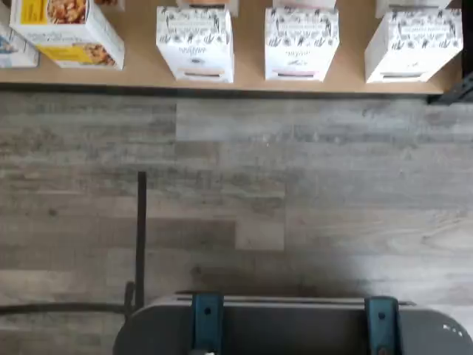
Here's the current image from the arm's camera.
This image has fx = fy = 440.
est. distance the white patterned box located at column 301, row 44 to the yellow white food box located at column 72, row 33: 39 centimeters.
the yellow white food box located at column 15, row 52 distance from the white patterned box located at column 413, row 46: 73 centimeters.
